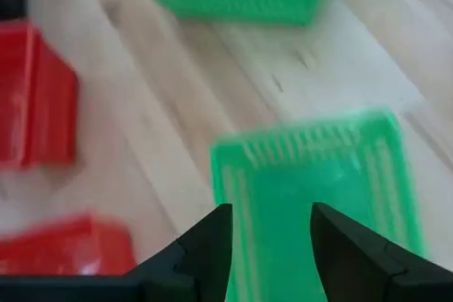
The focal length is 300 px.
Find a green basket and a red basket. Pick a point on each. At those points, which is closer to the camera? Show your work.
Green basket: pixel (331, 163), depth ≈ 21.4 cm
Red basket: pixel (12, 85), depth ≈ 28.0 cm
Compare the depths: 21.4 < 28.0
Answer: green basket
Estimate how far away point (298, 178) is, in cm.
21.9
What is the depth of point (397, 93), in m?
0.220
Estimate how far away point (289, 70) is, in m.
0.238
